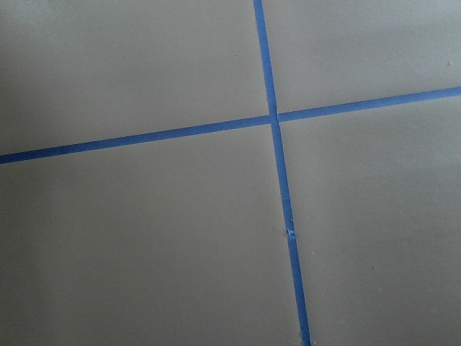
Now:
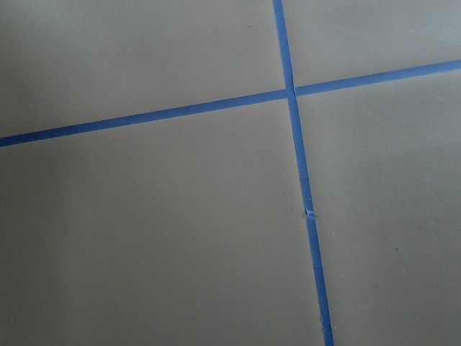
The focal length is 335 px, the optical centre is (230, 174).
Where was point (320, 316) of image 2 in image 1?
[300, 331]
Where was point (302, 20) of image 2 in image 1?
[286, 51]
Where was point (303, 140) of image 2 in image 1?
[285, 164]
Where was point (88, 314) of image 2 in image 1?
[77, 328]
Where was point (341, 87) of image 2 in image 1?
[321, 114]
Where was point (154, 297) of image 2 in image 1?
[141, 312]
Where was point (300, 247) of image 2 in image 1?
[281, 265]
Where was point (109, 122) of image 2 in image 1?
[100, 143]
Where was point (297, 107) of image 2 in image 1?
[279, 132]
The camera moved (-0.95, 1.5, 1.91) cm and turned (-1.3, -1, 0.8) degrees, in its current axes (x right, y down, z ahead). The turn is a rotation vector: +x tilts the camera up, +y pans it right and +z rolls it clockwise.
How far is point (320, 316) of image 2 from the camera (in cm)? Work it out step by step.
In image 1: (300, 331)
Lens distortion: small
With the camera's turn undone = (300, 331) rotated by (1.3, 1, -0.8) degrees = (307, 321)
Parallax in x = 307 - 320 = -13 px
Pixels from centre = 307 - 230 = 77 px
Depth = (focal length · move right - pixels from centre · move ahead) / parallax = (335 · (-0.95) - 77 · 1.91) / (-13) = (-318.25 - 147.07) / (-13) = -465.32 / (-13) = 35.8 cm
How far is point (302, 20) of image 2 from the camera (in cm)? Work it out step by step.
In image 1: (286, 51)
Lens distortion: small
With the camera's turn undone = (286, 51) rotated by (1.3, 1, -0.8) degrees = (291, 41)
Parallax in y = 41 - 20 = 21 px
Pixels from centre = 41 - 174 = -133 px
Depth = (focal length · move down - pixels from centre · move ahead) / parallax = (335 · 1.5 - (-133) · 1.91) / 21 = (502.5 - (-254.03)) / 21 = 756.53 / 21 = 36.0 cm
